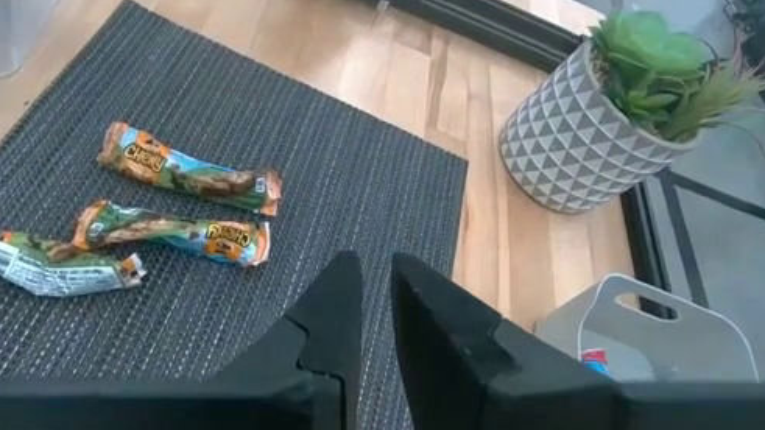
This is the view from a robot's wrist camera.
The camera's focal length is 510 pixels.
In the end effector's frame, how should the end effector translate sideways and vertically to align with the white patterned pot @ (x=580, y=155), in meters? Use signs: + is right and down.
[+0.219, +0.063]
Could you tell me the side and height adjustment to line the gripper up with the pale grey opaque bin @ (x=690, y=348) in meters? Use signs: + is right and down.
[+0.295, +0.203]
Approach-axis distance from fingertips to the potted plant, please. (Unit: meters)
0.320
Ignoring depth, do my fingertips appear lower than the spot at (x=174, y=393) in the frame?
No.
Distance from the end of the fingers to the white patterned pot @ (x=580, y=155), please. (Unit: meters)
0.405
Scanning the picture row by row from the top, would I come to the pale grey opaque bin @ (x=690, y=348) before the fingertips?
No.
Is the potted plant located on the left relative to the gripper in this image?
No.
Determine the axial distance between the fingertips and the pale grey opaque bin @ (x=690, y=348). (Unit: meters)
0.248
